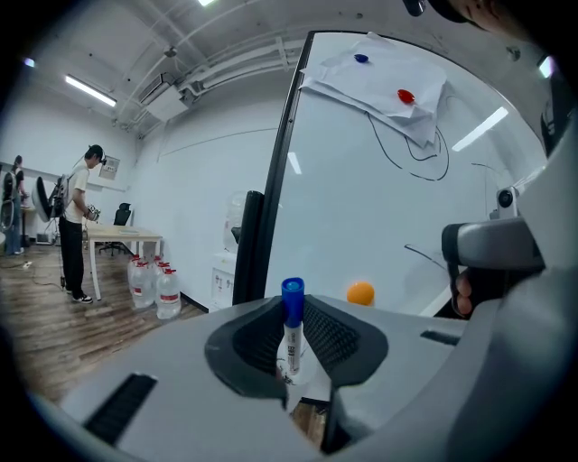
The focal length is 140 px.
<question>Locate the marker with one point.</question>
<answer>column 290, row 347</answer>
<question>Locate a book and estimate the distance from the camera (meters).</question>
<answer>I don't see a book.</answer>
